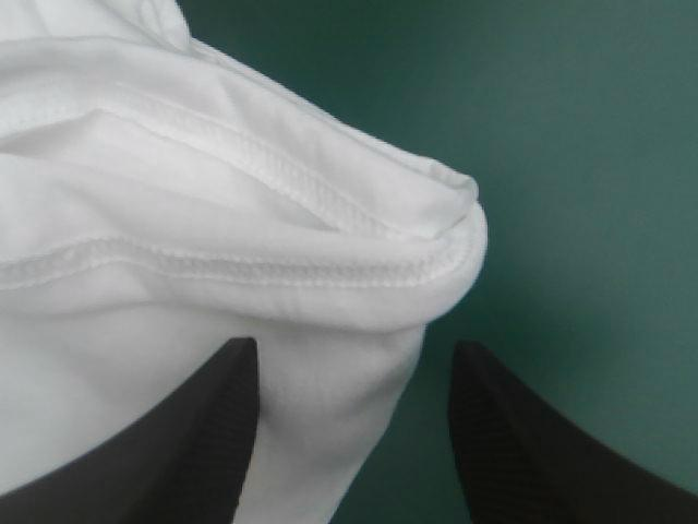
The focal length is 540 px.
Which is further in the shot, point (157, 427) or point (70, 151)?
point (70, 151)

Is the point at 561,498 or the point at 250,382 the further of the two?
the point at 250,382

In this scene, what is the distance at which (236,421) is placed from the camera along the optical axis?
10.2cm

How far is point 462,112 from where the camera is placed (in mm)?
156

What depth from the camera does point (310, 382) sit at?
12.9 cm

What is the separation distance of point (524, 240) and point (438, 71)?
5.4 cm

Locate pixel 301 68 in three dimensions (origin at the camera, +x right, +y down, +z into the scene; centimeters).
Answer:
(-1.4, -5.1, 16.4)

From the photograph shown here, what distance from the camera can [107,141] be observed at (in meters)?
0.129

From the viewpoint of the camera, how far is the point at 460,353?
0.366 ft

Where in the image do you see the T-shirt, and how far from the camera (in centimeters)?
[195, 218], 12.6 centimeters

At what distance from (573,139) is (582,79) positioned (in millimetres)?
16

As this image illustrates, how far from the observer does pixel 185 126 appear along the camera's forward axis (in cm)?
13.0

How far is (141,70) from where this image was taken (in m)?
0.128

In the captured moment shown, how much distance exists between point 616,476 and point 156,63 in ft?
0.401

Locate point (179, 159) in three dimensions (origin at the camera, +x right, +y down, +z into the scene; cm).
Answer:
(-4.0, -1.8, 13.0)

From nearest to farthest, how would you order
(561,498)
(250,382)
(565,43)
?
(561,498) → (250,382) → (565,43)

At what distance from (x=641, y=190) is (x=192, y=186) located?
118 mm

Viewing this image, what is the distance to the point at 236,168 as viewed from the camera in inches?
5.12
